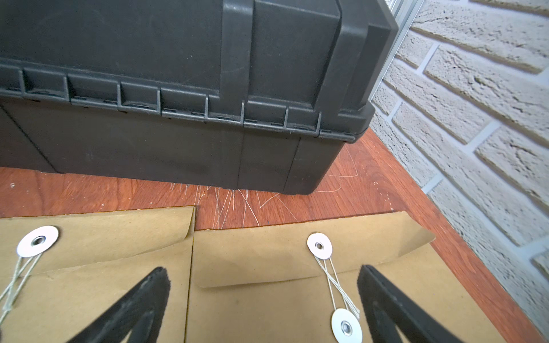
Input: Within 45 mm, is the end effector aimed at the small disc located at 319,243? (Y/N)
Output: N
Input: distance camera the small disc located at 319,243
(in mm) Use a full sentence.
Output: From where the picture was taken, the small disc located at 319,243 is about 192 mm away.
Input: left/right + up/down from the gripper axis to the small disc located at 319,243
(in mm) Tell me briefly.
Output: Move 53 mm right and 61 mm down.
